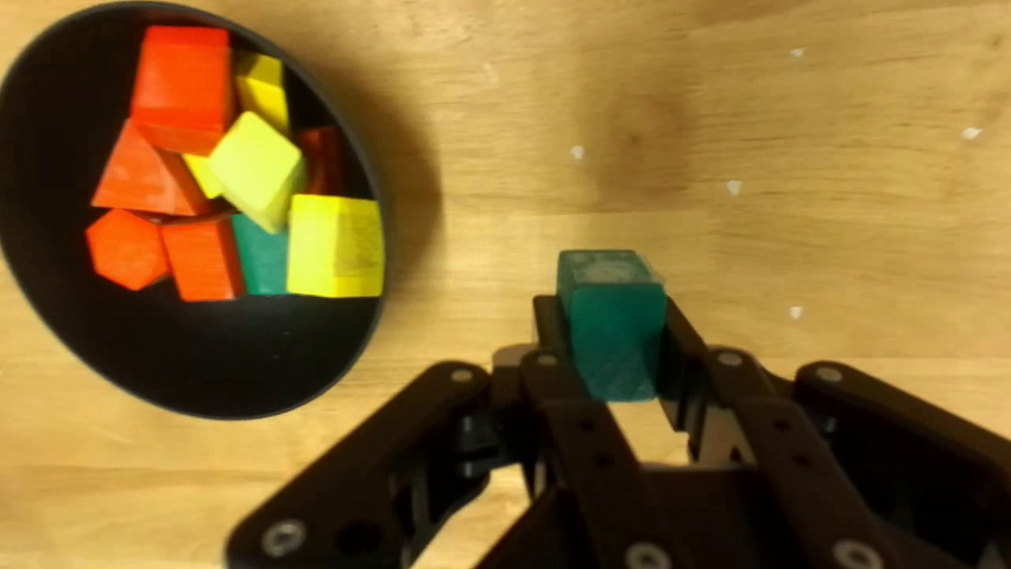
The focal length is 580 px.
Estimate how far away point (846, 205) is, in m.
0.259
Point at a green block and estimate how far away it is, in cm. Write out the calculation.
Position in the image: (616, 348)
Edge pixels: (566, 326), (664, 326)
Span in the image = 664 - 566 = 98 px
Physical span ≈ 2.5 cm
Distance from the camera = focal length · physical span / span in the image = 580 · 2.5 / 98 = 14.8 cm
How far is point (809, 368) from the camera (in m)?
0.123
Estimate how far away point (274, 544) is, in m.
0.077
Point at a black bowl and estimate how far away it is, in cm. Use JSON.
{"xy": [238, 359], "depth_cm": 29.1}
